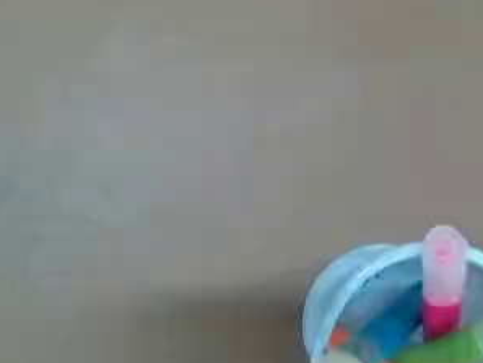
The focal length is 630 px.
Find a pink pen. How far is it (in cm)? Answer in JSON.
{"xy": [444, 249], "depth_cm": 21.1}
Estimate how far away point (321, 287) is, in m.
0.311
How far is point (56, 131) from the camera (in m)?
0.310
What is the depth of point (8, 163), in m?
0.307
